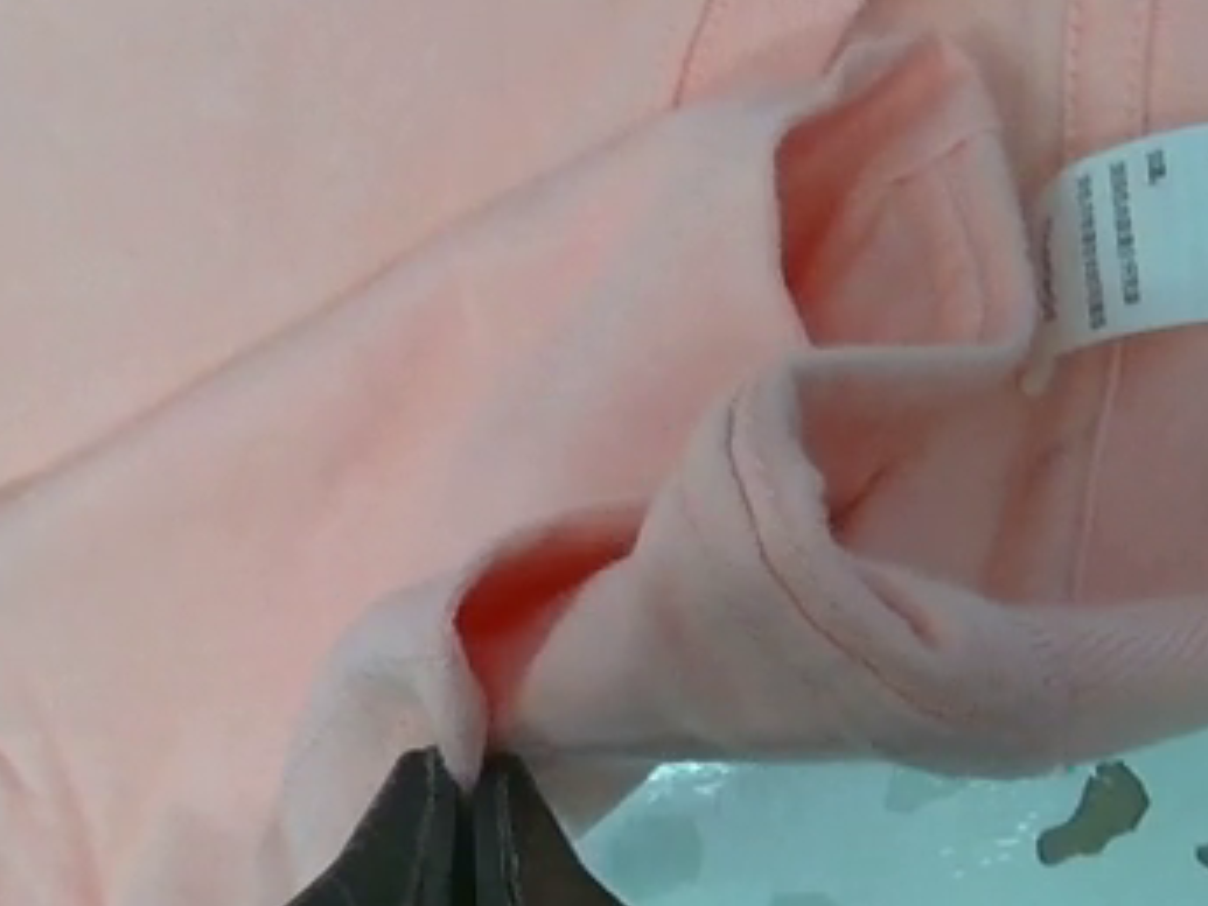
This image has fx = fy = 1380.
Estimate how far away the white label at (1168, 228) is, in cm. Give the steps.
True size ~ 2.4 cm
Edge pixels: (1151, 138), (1187, 324)
Size in pixels = sqrt((1187 - 1151)**2 + (324 - 138)**2) = 189 px
Distance from the camera = focal length * true size / size in pixels = 1380 * 2.4 / 189 = 17.5 cm
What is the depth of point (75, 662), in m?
0.272
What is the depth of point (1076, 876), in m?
0.206
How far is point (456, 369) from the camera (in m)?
0.215
